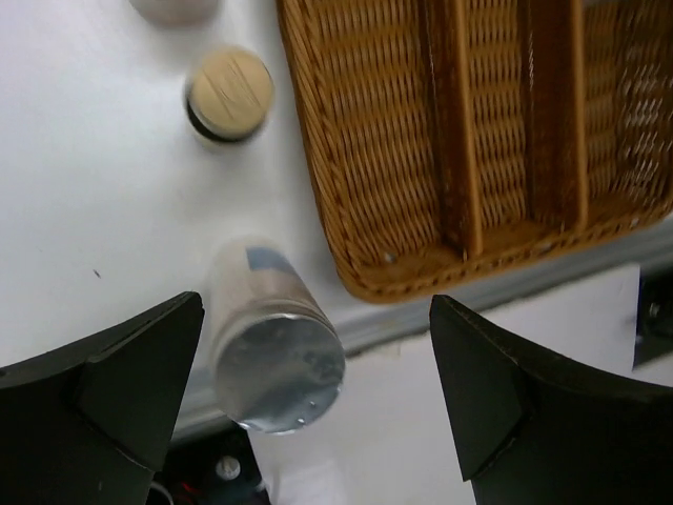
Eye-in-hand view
What is the lateral distance, with direction, from the gripper tips to the tray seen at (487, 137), in mm? Digits only. Count right as positive. +131
hmm, the white-lidded jar seen at (277, 351)... left of my hand or right? left
how far ahead of the gripper tips is the tray along its axis
Answer in mm. Digits only. 201
